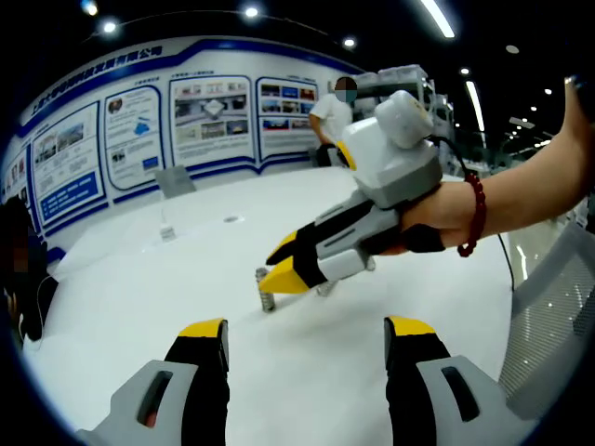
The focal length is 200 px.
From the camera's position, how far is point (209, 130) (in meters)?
1.773

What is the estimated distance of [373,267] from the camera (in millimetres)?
276

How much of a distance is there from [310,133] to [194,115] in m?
1.594

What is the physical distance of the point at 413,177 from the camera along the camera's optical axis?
0.116 m

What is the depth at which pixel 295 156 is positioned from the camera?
255.8 cm

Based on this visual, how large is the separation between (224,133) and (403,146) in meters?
2.236

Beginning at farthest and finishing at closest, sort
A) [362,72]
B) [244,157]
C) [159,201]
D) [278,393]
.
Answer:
[362,72] > [244,157] > [159,201] > [278,393]

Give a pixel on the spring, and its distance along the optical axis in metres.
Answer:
(267,297), 0.205 metres

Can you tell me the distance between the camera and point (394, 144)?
11.4cm

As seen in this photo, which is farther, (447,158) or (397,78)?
(447,158)

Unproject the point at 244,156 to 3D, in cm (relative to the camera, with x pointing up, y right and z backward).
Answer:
(83.3, -68.2, -213.6)

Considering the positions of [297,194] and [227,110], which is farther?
[227,110]

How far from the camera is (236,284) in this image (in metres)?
0.260

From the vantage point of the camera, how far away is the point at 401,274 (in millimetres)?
259

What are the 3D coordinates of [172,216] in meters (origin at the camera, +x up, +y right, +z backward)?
(0.040, -0.448, -0.574)

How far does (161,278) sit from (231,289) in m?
0.145

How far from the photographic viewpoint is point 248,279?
0.895 feet

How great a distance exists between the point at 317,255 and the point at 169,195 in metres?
1.338
